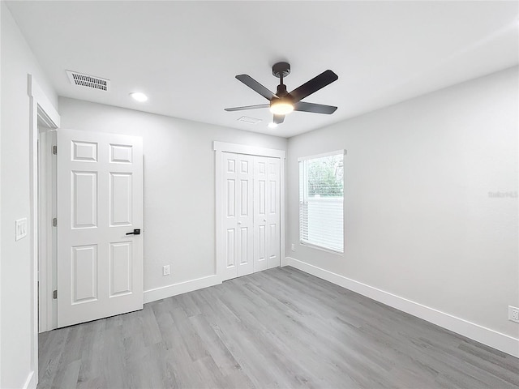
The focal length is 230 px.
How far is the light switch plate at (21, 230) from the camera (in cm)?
151.1
